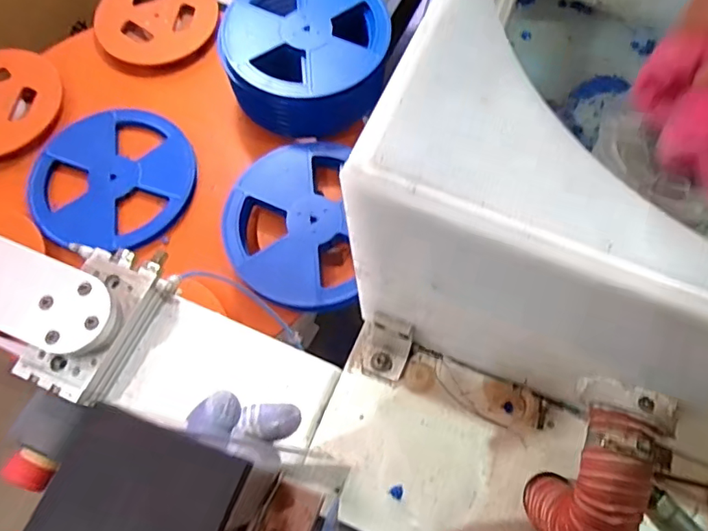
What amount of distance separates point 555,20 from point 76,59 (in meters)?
1.037

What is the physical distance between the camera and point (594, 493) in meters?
0.331

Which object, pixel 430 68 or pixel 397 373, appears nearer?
pixel 430 68

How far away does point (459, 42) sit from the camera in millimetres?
263

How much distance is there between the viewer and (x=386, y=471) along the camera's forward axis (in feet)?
1.449

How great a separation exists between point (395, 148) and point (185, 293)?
0.740 m

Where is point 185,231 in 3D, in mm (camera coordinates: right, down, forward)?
(-329, -69, 1057)

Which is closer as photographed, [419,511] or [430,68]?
[430,68]

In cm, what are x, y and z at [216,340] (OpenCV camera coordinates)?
(-12.7, 6.9, 50.3)

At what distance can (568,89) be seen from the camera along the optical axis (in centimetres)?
55.1

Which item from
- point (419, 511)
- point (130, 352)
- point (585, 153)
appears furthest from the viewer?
point (130, 352)

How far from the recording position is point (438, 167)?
24.1cm

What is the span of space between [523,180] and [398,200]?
2.32 inches

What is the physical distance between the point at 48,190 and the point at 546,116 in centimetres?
109.1

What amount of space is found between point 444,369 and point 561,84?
0.339 metres

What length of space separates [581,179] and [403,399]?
0.279m

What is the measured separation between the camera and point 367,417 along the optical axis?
0.457 metres

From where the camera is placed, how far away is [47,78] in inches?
45.43

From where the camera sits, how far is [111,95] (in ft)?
3.908

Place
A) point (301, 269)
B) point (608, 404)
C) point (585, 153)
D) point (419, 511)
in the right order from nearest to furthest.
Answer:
point (585, 153), point (608, 404), point (419, 511), point (301, 269)

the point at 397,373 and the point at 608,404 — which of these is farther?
the point at 397,373

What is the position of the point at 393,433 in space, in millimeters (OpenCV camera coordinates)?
(36, 142, 450)

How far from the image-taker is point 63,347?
1.422ft
